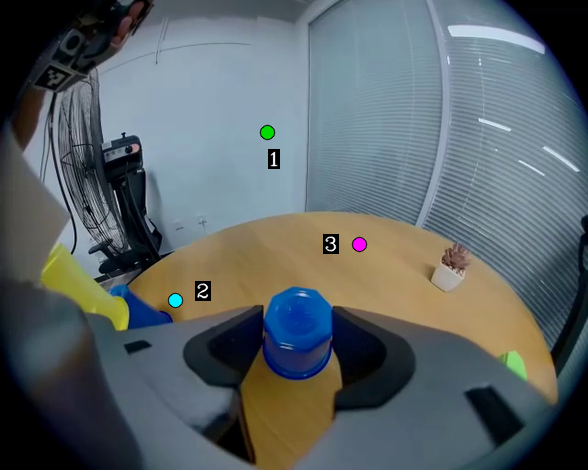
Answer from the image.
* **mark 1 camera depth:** 110.9 centimeters.
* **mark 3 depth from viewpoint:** 28.7 centimeters.
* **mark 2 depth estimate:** 15.8 centimeters.
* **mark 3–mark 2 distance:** 35.4 centimeters.
